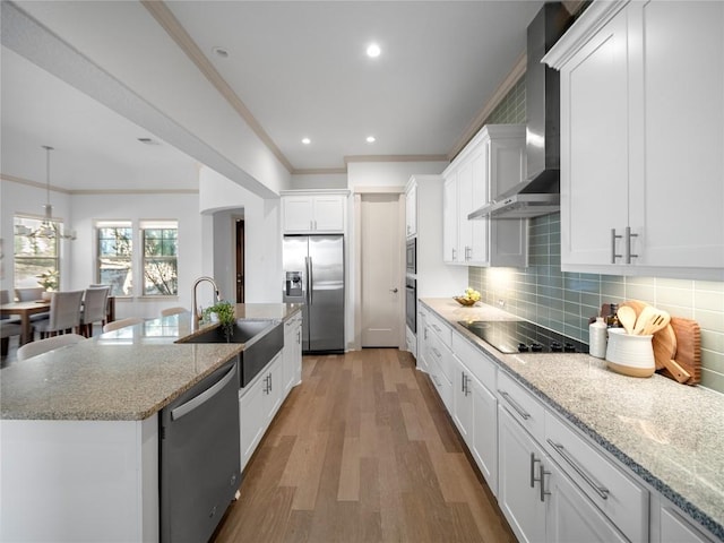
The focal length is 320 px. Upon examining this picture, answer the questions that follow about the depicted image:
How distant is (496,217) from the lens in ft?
8.10

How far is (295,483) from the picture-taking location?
79.3 inches

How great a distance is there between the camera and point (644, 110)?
112 cm

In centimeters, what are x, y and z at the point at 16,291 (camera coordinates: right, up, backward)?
(-614, -35, -575)

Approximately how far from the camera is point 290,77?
2.82 meters

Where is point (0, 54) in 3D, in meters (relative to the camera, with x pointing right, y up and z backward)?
(-2.77, 1.66, -2.48)

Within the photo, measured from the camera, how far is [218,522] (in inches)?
61.2

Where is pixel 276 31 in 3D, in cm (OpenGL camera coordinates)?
(-59, 167, -225)

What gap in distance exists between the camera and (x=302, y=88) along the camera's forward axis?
118 inches

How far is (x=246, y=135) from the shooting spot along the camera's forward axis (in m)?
3.52

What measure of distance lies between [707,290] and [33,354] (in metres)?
3.36

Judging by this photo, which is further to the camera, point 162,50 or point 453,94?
point 453,94

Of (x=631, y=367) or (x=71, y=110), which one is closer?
(x=631, y=367)

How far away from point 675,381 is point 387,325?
392 cm

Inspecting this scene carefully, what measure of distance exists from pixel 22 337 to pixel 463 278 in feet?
20.6

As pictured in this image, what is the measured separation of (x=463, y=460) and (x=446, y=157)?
4.05 meters

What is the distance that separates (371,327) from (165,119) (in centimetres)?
376

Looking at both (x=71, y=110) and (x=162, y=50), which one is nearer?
(x=162, y=50)

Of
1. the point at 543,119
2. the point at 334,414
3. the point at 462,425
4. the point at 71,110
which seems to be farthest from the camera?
the point at 71,110

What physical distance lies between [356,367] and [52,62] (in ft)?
12.3

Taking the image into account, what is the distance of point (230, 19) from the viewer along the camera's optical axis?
2.13 m

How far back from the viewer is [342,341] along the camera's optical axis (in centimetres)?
477

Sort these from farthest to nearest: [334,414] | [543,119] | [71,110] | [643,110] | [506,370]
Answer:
[71,110] → [334,414] → [543,119] → [506,370] → [643,110]
